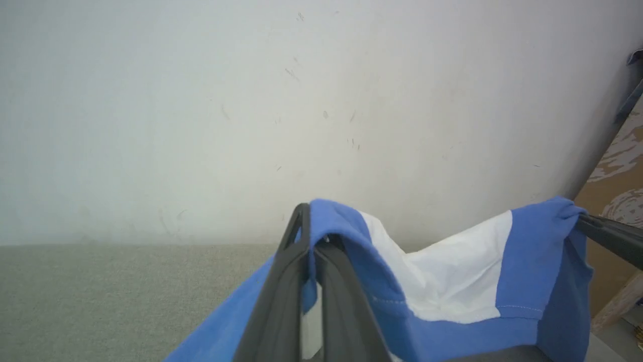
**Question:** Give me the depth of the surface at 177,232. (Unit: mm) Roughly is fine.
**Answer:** 544 mm

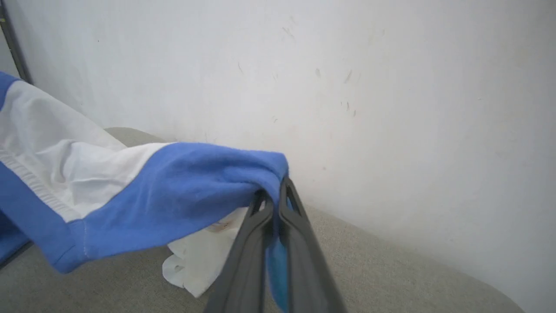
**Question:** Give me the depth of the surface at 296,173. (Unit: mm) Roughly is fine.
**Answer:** 564 mm

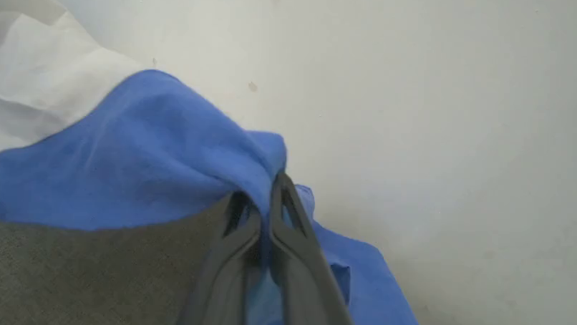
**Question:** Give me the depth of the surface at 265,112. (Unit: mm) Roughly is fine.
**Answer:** 353 mm

